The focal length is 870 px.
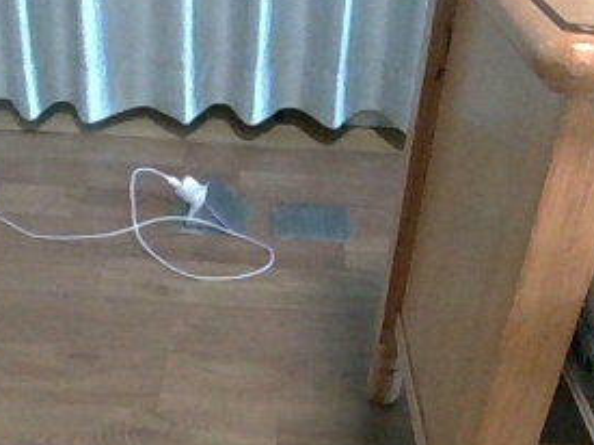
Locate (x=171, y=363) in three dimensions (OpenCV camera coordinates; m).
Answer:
(-0.150, 0.169, 1.009)

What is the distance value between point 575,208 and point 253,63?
1198mm

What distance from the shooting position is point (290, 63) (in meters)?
1.617

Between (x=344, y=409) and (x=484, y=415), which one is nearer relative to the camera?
(x=484, y=415)

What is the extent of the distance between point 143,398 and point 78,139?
779 mm

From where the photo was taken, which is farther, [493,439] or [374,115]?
[374,115]

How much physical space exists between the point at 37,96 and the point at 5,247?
1.477ft

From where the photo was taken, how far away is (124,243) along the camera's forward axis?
1.260m

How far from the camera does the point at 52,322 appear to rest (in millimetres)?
1057

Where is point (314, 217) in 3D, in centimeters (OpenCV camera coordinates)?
(2.5, -0.6, 140.2)

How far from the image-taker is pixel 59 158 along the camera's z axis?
59.53 inches

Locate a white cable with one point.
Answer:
[137,214]

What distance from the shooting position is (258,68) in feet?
5.182

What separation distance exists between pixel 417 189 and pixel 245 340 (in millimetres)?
354

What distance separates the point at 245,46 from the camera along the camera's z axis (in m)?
1.582

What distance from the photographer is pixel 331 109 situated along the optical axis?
1.634m

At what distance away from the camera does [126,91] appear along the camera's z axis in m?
1.615
